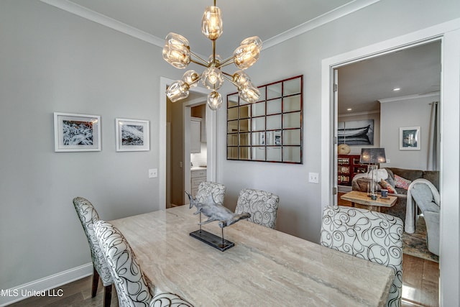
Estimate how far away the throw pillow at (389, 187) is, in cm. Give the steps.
Opposite edges: (380, 180), (397, 193)
Real size ≈ 41.4 cm
Size in the image = sqrt((397 - 380)^2 + (193 - 180)^2) = 21 px
Focal length ≈ 210 px
Depth = focal length * real size / size in the image = 210 * 41.4 / 21 = 414.0 cm
